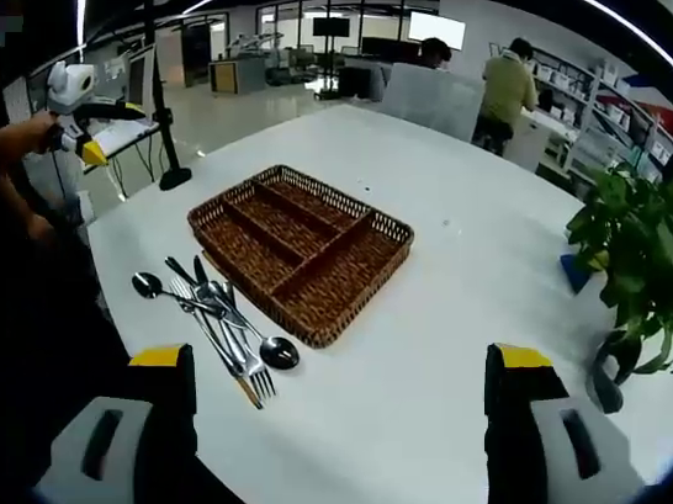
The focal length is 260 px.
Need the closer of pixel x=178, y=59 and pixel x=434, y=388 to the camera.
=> pixel x=434, y=388
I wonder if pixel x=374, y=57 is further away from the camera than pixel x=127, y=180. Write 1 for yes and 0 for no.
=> 1
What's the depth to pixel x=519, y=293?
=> 403 mm
